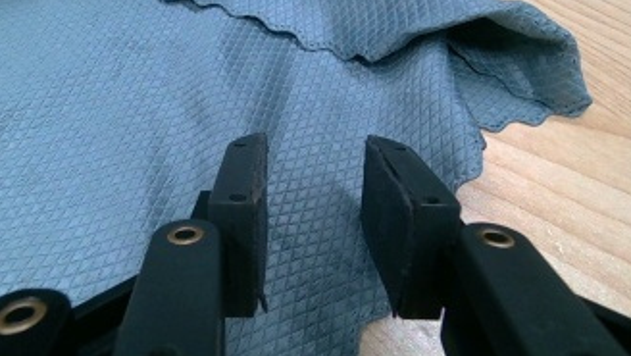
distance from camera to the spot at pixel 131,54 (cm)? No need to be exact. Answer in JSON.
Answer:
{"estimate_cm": 13}
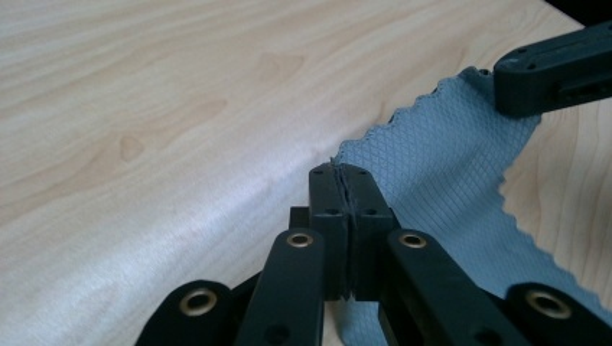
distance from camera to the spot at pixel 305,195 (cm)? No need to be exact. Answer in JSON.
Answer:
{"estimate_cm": 17}
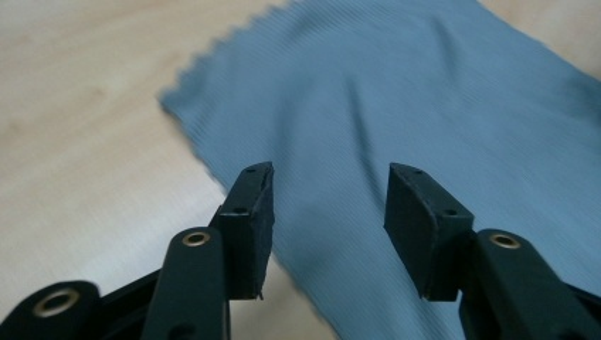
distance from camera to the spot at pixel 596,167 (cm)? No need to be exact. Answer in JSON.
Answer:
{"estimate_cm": 17}
